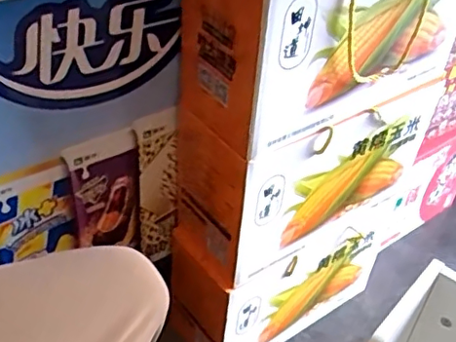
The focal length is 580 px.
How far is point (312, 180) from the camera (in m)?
0.730
